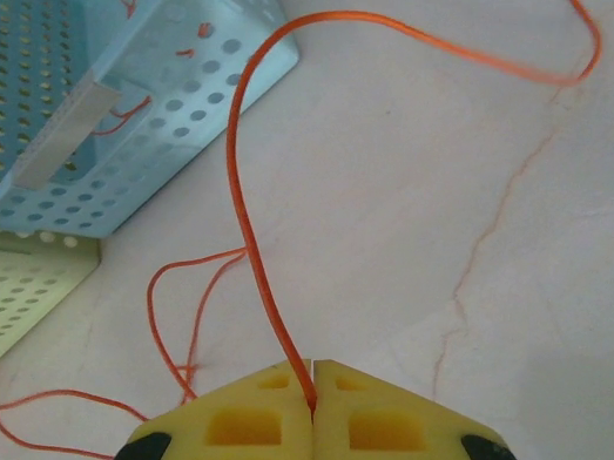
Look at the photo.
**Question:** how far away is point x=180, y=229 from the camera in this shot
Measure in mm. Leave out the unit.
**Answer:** 273

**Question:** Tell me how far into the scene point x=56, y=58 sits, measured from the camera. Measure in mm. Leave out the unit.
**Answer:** 376

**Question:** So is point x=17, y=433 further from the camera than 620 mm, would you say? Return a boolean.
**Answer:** False

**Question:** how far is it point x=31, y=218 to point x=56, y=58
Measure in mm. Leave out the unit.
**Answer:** 181

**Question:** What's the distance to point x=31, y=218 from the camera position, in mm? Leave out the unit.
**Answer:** 266

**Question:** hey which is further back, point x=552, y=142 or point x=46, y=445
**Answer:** point x=46, y=445

